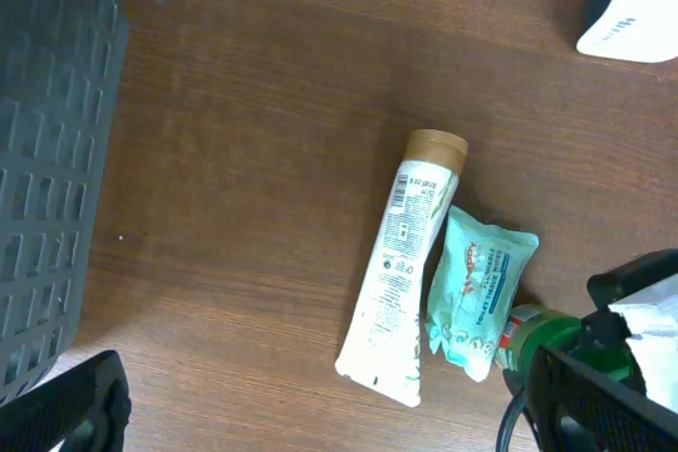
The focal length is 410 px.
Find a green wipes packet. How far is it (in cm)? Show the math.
Pixel: (489, 251)
Edge pixels: (448, 359), (494, 226)
Size in pixels = √((494 − 448)² + (359 − 226)²) = 141 px
Physical size ≈ 11.5 cm
Distance from the camera = focal length × physical size / size in pixels = 410 × 11.5 / 141 = 33.4 cm
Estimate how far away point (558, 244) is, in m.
0.361
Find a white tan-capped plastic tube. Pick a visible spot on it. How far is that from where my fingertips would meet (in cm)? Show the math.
Where the fingertips would meet: pixel (326, 371), depth ≈ 9.5 cm
White tan-capped plastic tube: pixel (377, 362), depth ≈ 32.6 cm
Forward = object depth − fingertip depth = 32.6 − 9.5 = 23.1 cm
Right of the fingertips ≈ 3.9 cm
Down from the fingertips ≈ 7.4 cm
Distance = √(forward² + right² + down²) = √(23.1² + 3.9² + 7.4²) = 24.6 cm
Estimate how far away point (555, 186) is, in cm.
36.1
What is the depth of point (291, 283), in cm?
35.5
